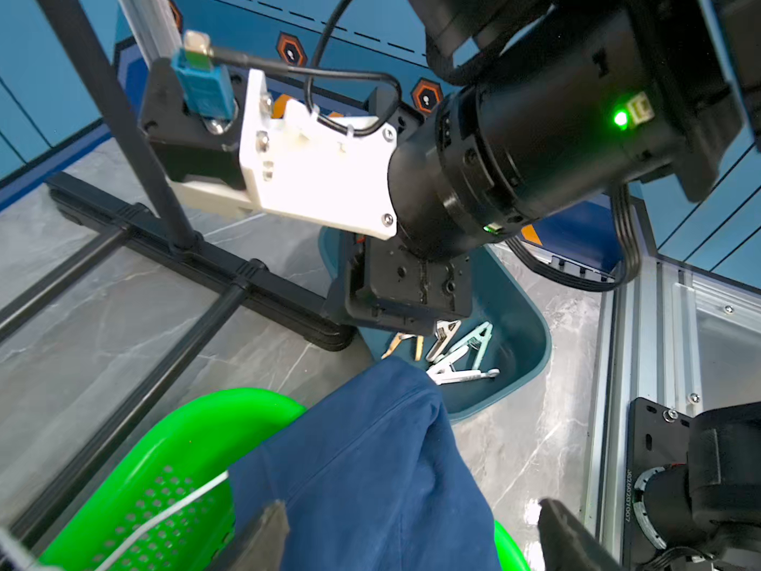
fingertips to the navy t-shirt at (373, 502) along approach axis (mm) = 84
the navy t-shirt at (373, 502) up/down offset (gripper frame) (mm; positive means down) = 103
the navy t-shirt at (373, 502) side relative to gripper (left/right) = left
